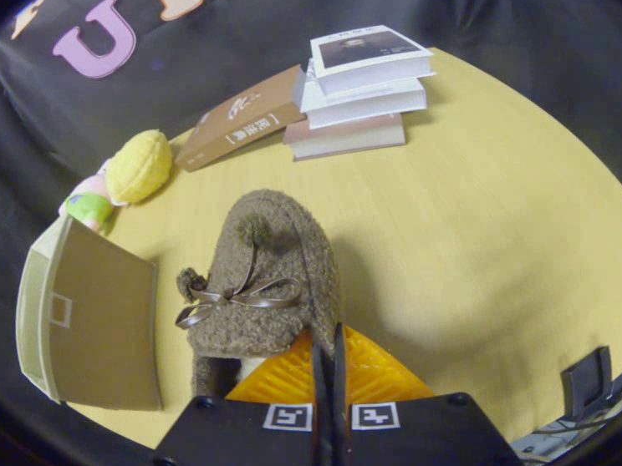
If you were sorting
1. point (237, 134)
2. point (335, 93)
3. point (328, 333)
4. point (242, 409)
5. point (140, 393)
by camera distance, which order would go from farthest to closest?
point (237, 134), point (335, 93), point (140, 393), point (328, 333), point (242, 409)

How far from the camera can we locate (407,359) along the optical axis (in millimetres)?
210

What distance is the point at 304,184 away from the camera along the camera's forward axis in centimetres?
36.3

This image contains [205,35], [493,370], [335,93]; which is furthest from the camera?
[205,35]

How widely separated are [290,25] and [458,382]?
849 mm

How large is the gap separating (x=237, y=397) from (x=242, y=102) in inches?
20.71

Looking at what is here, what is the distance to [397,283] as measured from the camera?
251 millimetres

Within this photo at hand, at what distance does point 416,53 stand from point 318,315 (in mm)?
398

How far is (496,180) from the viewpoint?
26.4 cm

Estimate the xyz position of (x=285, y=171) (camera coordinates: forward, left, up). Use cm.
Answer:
(39.0, 3.8, 10.2)

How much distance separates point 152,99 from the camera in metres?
0.643

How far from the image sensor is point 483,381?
172 mm

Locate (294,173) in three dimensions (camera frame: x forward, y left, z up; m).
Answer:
(0.382, 0.024, 0.097)

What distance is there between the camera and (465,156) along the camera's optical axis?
0.296 metres

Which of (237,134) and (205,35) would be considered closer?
(237,134)

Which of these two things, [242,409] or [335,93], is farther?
[335,93]

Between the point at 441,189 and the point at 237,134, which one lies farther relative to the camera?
the point at 237,134

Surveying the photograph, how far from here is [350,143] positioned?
353mm

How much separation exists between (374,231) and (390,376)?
21.0cm

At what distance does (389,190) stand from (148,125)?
32.50 inches

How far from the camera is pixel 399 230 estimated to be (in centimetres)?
27.8

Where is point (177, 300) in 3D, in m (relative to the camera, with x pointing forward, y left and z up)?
(0.336, 0.184, -0.106)

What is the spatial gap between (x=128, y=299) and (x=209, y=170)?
289mm
